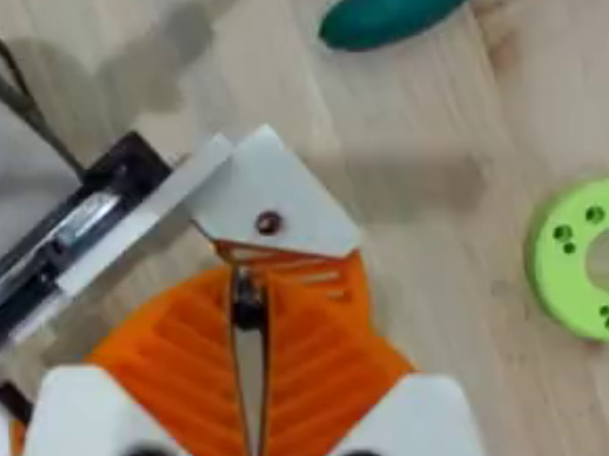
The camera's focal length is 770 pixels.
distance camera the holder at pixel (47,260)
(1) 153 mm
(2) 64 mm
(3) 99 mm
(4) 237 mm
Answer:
(4) 237 mm
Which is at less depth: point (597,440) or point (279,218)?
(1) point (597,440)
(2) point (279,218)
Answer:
(2) point (279,218)
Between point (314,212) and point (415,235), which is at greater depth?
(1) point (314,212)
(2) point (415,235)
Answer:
(2) point (415,235)
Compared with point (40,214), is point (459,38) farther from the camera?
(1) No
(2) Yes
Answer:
(2) Yes
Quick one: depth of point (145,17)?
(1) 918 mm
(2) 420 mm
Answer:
(2) 420 mm
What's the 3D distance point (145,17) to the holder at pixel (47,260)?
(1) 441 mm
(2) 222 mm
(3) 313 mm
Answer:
(2) 222 mm
